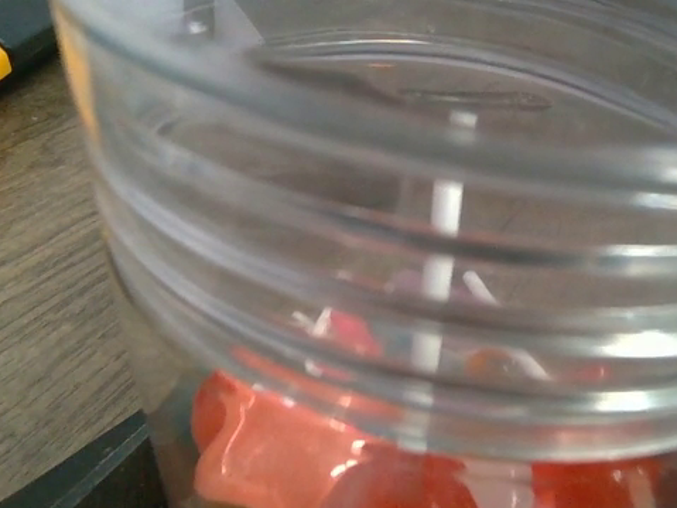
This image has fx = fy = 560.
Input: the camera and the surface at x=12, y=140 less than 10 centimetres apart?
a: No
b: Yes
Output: a
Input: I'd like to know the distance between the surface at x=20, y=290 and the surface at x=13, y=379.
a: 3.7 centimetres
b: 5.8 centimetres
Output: a
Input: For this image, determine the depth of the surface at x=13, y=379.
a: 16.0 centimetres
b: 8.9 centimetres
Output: a
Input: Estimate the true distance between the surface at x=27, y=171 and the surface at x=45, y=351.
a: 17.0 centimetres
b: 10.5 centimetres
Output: b
